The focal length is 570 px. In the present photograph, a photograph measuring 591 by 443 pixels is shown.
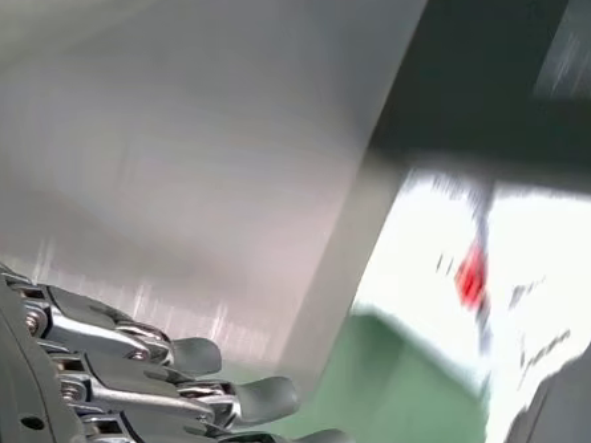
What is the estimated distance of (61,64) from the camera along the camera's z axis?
225mm

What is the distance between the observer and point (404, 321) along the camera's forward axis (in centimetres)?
39.7

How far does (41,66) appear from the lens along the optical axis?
0.726ft

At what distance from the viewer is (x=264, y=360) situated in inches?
13.16

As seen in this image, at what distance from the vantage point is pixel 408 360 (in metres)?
0.442

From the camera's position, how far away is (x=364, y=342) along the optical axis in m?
0.403

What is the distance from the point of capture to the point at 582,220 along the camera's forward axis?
403 mm

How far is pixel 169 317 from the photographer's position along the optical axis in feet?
0.929

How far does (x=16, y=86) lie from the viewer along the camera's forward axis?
21.7 centimetres
